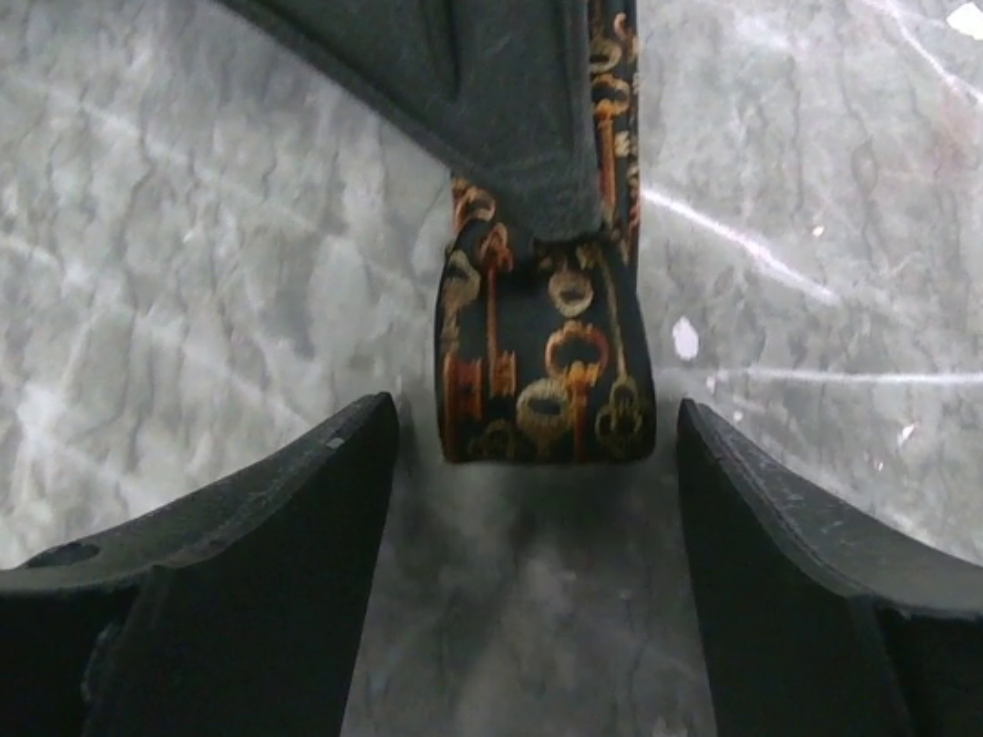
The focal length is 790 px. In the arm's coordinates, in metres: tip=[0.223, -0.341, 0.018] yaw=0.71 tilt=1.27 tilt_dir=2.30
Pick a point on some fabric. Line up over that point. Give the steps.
Fabric: at (544, 385)
Spot straight below the gripper: (534, 418)
Error right in the image ≈ 0.003 m
Error up in the image ≈ 0.000 m
Image right, in the arm's axes = (cos(yaw), sin(yaw)) = (cos(0.71), sin(0.71)) = (0.758, 0.652)
Image up, in the arm's axes = (-sin(yaw), cos(yaw)) = (-0.652, 0.758)
Move = error right * image right + error up * image up = 0.003 * (0.758, 0.652) + 0.000 * (-0.652, 0.758) = (0.002, 0.002) m
Target = tip + move = (0.223, -0.341) + (0.002, 0.002) = (0.225, -0.339) m
Distance to move = sqrt(0.002^2 + 0.002^2) = 0.003 m
Lined up before moving (within 0.02 m)? 0.003 < 0.02, so yes
